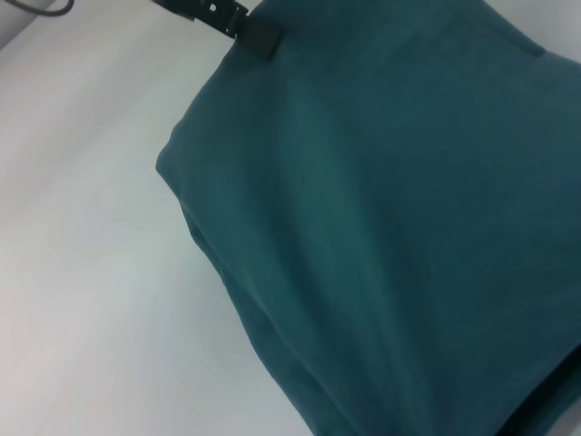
Which has the larger depth value, the point at 113,164 or the point at 98,14? Format: JSON
=> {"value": "point at 98,14"}
Which has the larger depth value, the point at 191,365 or the point at 69,65? Format: JSON
=> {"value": "point at 69,65"}
What's the depth of the point at 221,357 in this frame? Answer in cm. Format: JSON
=> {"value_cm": 29.2}
How far off is the point at 235,332 from whoever took this picture? Answer in cm. Format: JSON
=> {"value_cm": 29.7}
Find the depth of the point at 498,124. Answer in cm. Format: JSON
=> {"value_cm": 29.4}
